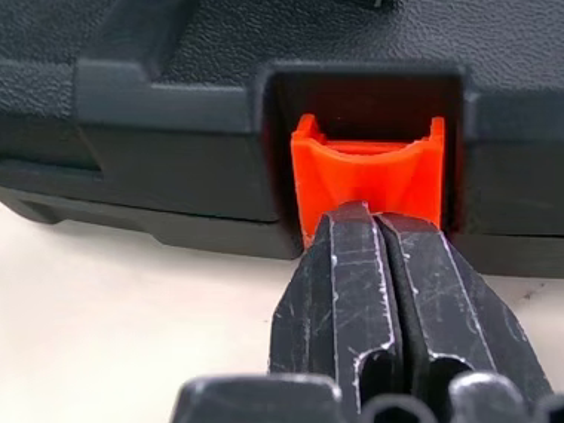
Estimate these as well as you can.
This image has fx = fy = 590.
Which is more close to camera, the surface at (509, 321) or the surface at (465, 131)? The surface at (509, 321).
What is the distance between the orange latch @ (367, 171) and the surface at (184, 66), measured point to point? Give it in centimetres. About 4.5 cm.
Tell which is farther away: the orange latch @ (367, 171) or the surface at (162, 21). The surface at (162, 21).
